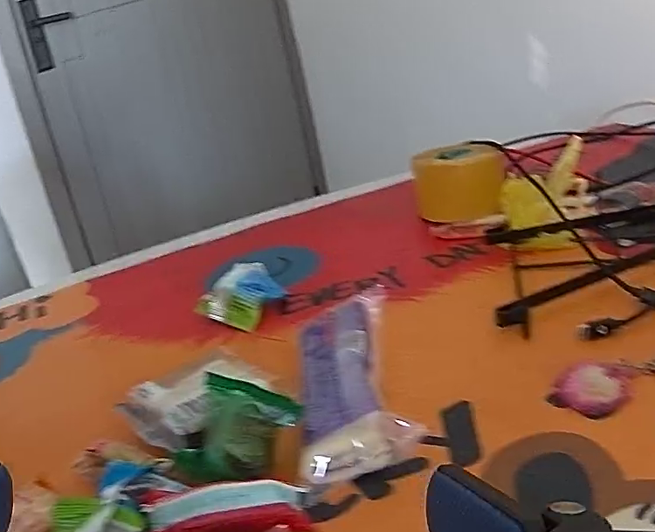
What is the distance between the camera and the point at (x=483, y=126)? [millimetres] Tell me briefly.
In this image, the depth of the point at (x=483, y=126) is roughly 1127 mm.
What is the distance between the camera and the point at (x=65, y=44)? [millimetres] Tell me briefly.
In this image, the depth of the point at (x=65, y=44) is roughly 1662 mm.
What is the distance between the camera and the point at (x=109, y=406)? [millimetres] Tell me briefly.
In this image, the depth of the point at (x=109, y=406) is roughly 360 mm.
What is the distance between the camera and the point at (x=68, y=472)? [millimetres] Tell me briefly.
In this image, the depth of the point at (x=68, y=472) is roughly 309 mm.
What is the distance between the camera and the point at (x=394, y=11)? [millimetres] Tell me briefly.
In this image, the depth of the point at (x=394, y=11) is roughly 1280 mm.
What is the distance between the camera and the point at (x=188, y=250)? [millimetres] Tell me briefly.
In this image, the depth of the point at (x=188, y=250) is roughly 572 mm.
